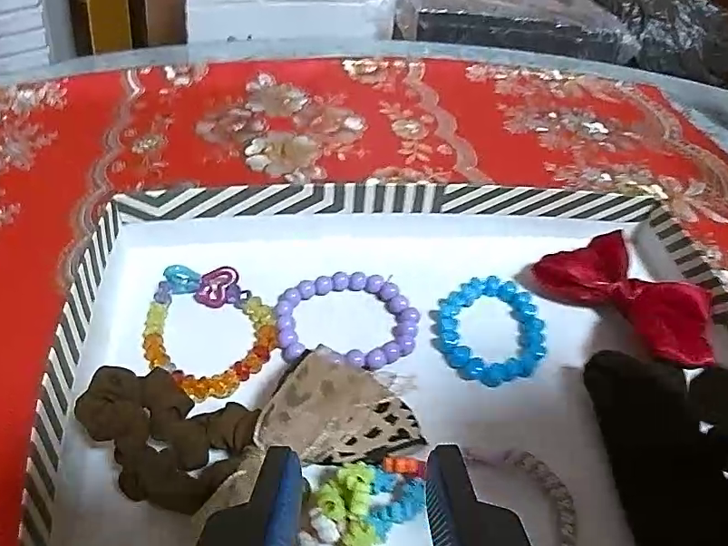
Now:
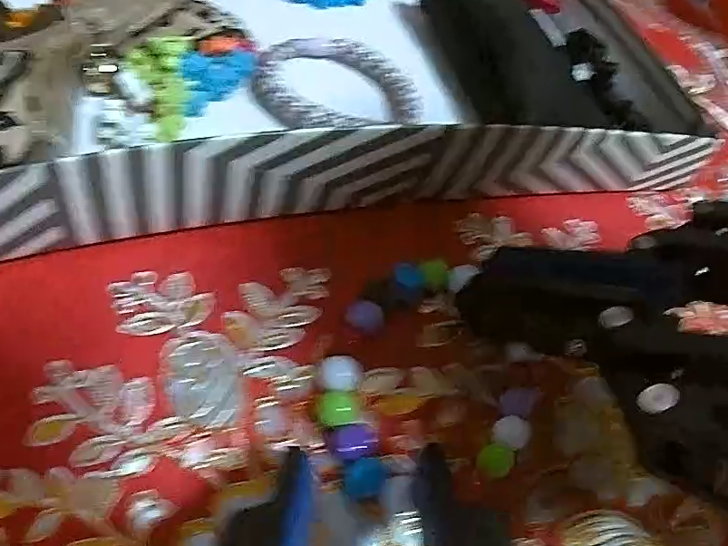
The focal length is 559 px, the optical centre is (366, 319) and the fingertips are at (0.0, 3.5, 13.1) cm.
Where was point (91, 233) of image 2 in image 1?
out of view
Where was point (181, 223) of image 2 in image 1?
out of view
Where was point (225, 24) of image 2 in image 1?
[404, 427]
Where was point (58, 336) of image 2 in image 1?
out of view
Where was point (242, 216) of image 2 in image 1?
out of view
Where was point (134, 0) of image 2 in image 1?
[323, 421]
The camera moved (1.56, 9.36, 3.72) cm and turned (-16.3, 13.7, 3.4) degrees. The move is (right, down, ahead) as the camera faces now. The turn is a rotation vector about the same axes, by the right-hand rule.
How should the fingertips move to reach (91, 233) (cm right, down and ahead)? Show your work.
Same point in image 1: out of view, so can't triangulate
Estimated depth ≈ 13.4 cm
Right of the camera ≈ -7.3 cm
Down from the camera ≈ -2.3 cm
Offset = (right, down, depth) - fingertips = (-7.3, -2.3, 13.4) - (0.0, 3.5, 13.1) = (-7.3, -5.8, 0.3) cm
If I closed now, would that point be between the fingertips? no
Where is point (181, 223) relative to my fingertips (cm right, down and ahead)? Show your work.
Same point in image 1: out of view, so can't triangulate
Estimated depth ≈ 14.4 cm
Right of the camera ≈ -5.0 cm
Down from the camera ≈ -2.6 cm
Offset = (right, down, depth) - fingertips = (-5.0, -2.6, 14.4) - (0.0, 3.5, 13.1) = (-5.0, -6.1, 1.3) cm
If I closed now, would that point be between the fingertips? no
